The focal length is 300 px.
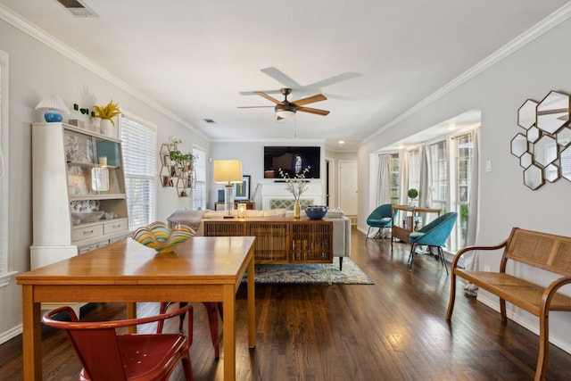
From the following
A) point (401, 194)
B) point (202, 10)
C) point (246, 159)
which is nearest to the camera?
point (202, 10)

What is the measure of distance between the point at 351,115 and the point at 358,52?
8.53 feet

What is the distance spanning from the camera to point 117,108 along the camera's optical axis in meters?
3.56

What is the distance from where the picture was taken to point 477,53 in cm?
296

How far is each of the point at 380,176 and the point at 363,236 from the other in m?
1.53

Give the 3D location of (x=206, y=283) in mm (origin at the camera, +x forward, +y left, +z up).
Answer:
(1323, 344, -404)

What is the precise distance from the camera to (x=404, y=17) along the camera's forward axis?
2355 mm

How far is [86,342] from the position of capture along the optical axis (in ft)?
3.40

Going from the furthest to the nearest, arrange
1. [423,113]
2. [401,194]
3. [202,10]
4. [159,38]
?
[401,194] → [423,113] → [159,38] → [202,10]

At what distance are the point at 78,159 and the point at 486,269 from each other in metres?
4.21

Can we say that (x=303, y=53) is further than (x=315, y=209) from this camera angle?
No

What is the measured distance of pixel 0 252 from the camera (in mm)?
2340

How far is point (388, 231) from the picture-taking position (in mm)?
7215

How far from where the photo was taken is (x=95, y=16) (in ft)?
7.74

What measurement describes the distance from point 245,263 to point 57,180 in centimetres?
200

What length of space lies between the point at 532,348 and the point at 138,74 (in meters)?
4.58

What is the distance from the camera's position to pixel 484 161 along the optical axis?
3277mm

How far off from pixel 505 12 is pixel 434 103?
82.5 inches

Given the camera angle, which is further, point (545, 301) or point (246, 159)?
point (246, 159)

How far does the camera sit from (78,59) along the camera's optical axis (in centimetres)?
306

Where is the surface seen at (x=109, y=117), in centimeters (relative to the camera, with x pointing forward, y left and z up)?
(330, 192, 80)

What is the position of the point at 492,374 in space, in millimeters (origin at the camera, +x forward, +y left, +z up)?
(1956, -1335, -1183)
